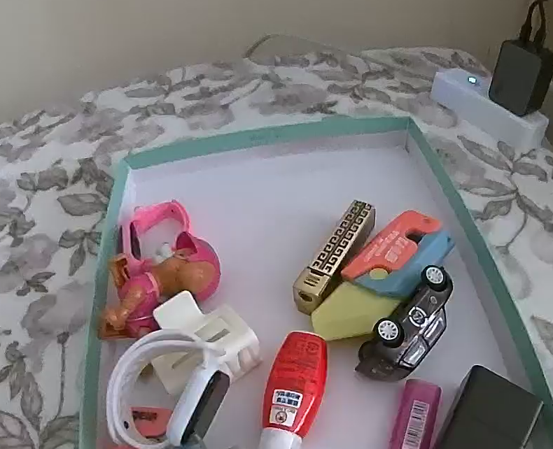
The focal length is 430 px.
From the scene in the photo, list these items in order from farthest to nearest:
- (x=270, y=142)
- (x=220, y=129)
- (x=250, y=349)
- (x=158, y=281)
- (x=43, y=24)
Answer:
1. (x=43, y=24)
2. (x=220, y=129)
3. (x=270, y=142)
4. (x=158, y=281)
5. (x=250, y=349)

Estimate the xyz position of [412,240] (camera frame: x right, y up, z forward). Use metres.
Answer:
(0.082, -0.008, 0.253)

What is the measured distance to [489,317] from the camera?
225 millimetres

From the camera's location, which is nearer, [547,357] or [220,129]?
[547,357]

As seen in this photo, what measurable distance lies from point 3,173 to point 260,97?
0.938 ft

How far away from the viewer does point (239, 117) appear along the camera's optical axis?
0.402 metres

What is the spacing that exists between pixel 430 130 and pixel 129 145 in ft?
0.896

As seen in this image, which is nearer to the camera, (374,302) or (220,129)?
(374,302)

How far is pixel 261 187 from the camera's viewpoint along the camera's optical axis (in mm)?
318

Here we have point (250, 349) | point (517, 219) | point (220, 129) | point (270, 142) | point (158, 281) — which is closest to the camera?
point (250, 349)

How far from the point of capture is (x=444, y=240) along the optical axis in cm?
24.1

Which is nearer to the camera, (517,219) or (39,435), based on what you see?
(39,435)

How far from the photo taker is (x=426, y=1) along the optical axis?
1.617 ft

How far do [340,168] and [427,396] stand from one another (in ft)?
0.622

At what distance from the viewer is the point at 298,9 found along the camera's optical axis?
50.2cm

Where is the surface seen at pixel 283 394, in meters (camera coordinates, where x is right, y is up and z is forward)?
(0.003, -0.077, 0.187)

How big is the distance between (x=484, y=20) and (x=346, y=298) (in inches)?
19.68

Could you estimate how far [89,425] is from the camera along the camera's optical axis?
183 millimetres

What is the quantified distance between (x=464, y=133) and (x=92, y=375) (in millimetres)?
354

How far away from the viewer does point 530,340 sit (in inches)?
7.25

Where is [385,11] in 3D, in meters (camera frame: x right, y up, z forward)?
(0.130, 0.288, 0.505)

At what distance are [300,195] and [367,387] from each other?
0.150 metres

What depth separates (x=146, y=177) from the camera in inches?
13.28
